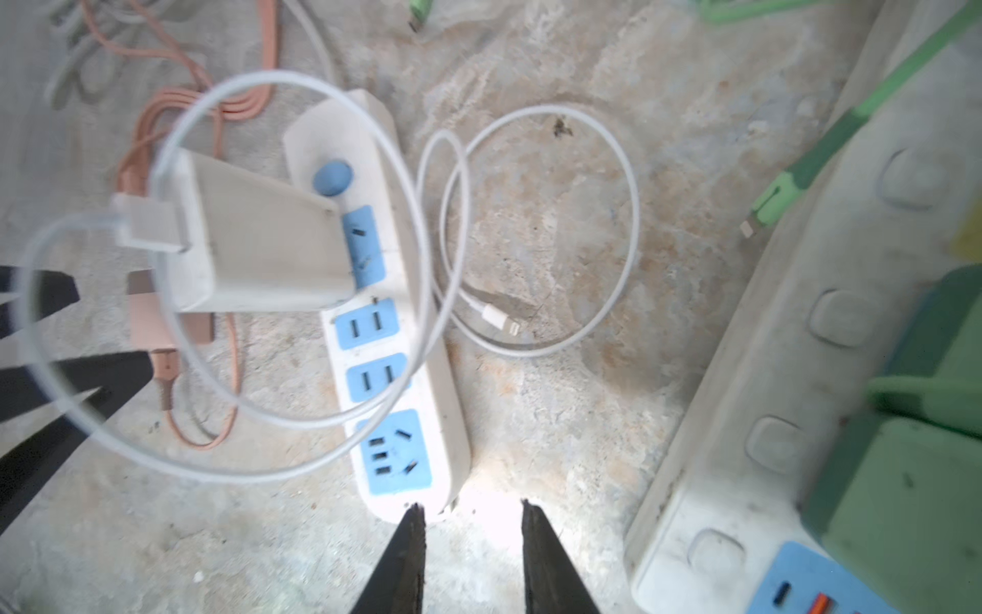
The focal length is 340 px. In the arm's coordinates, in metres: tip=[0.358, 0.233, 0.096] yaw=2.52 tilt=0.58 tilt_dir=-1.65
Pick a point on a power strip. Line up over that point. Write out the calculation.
Power strip: at (395, 457)
Where the gripper would land: (521, 443)
Error right in the image ≈ -0.052 m
Error up in the image ≈ -0.003 m
Image right, in the arm's axes = (cos(yaw), sin(yaw)) = (cos(2.52), sin(2.52)) = (-0.813, 0.582)
Image up, in the arm's axes = (-sin(yaw), cos(yaw)) = (-0.582, -0.813)
Move = error right × image right + error up × image up = -0.052 × (-0.813, 0.582) + (-0.003) × (-0.582, -0.813) = (0.044, -0.028) m
Goal = tip + move = (0.358, 0.233) + (0.044, -0.028) = (0.402, 0.205) m
Distance to move = √(0.044² + (-0.028)²) = 0.052 m
Already lined up (within 0.02 m)? 0.052 ≥ 0.02, so no
